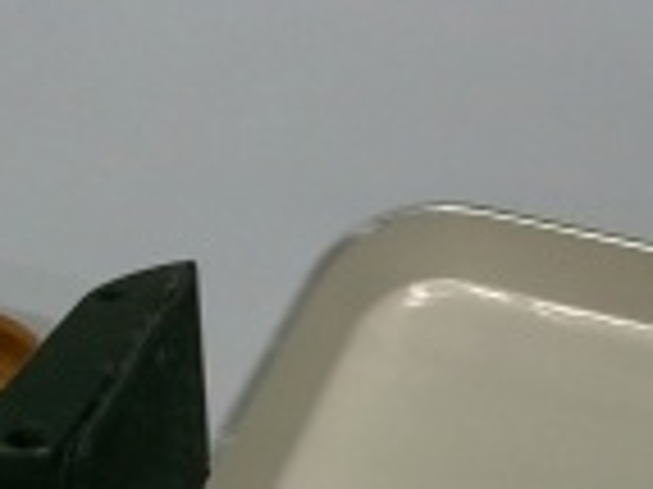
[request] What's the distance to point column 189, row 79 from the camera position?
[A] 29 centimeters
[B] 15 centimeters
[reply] A
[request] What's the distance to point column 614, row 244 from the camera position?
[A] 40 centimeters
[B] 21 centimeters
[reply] B
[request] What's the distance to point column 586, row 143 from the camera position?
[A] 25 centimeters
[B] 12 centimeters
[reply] A
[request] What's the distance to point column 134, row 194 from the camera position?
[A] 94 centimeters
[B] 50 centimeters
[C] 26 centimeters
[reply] C
